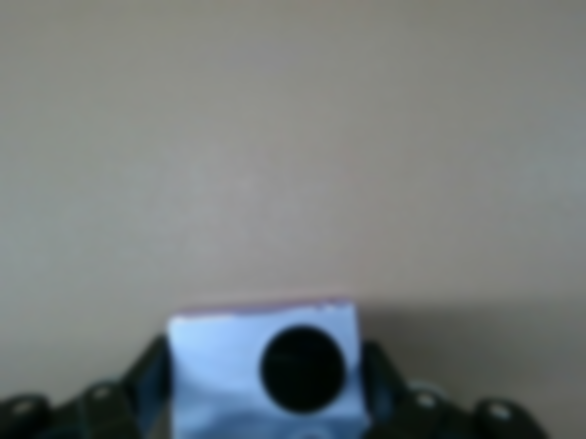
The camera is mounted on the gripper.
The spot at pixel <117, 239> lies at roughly 0.161 meters from the camera.
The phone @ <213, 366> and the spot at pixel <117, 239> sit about 0.073 meters from each other.
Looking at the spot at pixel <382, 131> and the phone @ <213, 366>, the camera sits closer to the phone @ <213, 366>.
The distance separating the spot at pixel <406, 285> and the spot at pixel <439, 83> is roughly 0.094 meters.
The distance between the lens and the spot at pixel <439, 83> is 0.163 meters.
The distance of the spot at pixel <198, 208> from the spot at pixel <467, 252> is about 0.120 meters.
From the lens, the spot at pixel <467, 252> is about 0.152 meters away.
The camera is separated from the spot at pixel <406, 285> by 0.151 meters.
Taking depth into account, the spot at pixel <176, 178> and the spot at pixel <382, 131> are 0.097 meters apart.
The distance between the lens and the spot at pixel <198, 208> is 0.161 meters.
